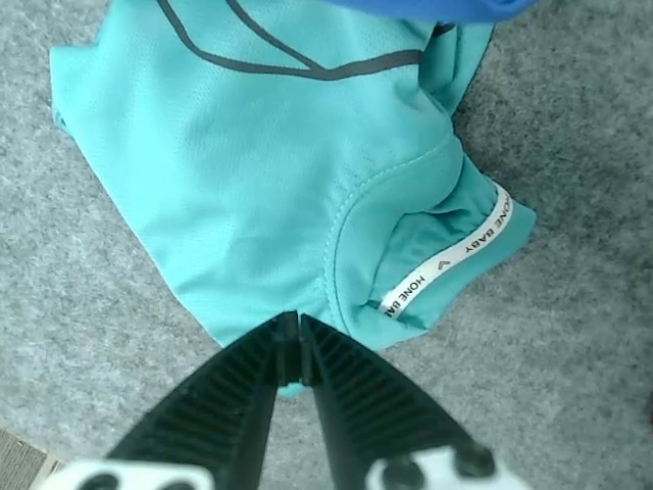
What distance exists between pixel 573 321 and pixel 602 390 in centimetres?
3.7

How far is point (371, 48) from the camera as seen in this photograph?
0.446 ft

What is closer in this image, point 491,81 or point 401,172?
point 401,172

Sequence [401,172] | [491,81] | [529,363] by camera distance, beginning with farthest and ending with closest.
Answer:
[529,363]
[491,81]
[401,172]

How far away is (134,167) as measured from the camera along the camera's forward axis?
161 millimetres

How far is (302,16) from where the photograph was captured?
0.449 ft

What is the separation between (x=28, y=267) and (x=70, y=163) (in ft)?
0.180

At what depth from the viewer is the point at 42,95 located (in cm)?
19.7

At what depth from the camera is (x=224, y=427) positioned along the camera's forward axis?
85mm

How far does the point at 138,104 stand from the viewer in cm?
15.2

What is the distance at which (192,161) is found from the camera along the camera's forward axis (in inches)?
6.12

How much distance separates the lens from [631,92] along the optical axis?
0.180 meters

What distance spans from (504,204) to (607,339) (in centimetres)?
8.7

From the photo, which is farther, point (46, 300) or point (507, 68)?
point (46, 300)

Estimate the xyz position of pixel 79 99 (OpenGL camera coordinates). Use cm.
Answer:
(-8.4, 5.0, -15.8)

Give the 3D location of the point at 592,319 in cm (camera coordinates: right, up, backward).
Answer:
(11.7, -3.2, -20.3)

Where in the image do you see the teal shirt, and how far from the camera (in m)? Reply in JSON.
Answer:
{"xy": [236, 164], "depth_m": 0.158}
